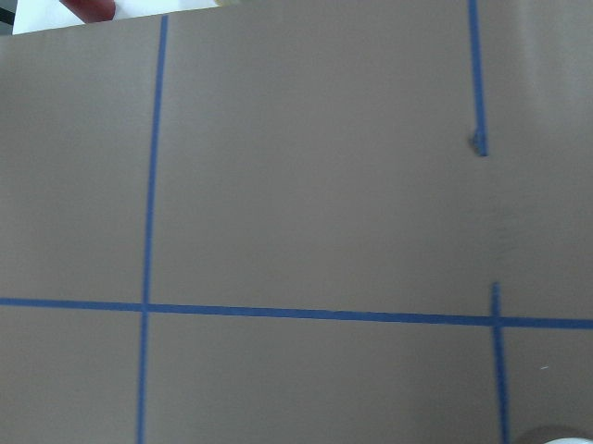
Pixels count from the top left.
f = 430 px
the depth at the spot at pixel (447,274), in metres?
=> Roughly 0.459 m.
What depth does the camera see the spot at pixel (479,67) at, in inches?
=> About 19.4 in from the camera.
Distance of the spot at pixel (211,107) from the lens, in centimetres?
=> Its depth is about 56.1 cm.
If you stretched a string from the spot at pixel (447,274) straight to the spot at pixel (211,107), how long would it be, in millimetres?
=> Roughly 355 mm.
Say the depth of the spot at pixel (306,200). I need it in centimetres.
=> Maybe 50.9 cm.
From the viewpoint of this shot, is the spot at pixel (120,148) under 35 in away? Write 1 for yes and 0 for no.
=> 1
